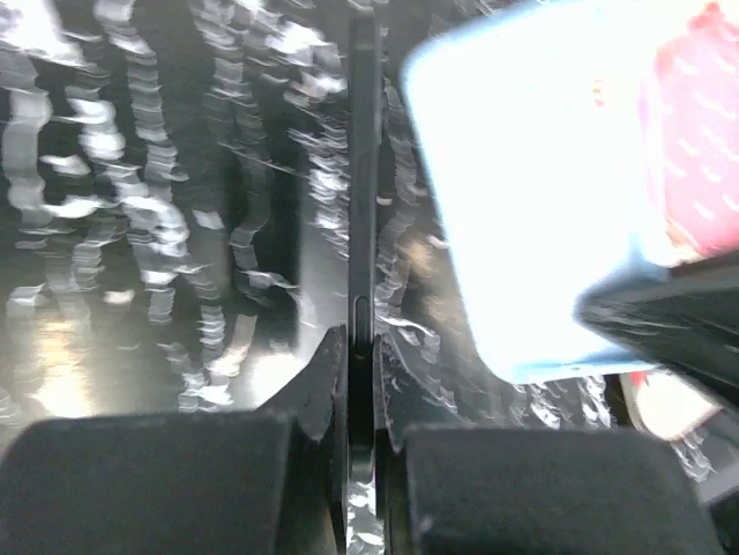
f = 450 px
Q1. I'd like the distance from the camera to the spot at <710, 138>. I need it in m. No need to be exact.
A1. 0.38 m

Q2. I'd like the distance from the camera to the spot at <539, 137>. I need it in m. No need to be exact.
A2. 0.20 m

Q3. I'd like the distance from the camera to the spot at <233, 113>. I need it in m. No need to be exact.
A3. 0.24 m

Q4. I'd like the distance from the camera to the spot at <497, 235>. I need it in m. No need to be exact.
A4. 0.21 m

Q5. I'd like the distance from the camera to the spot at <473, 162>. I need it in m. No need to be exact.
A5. 0.21 m

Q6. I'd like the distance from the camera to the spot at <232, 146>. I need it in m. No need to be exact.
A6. 0.25 m

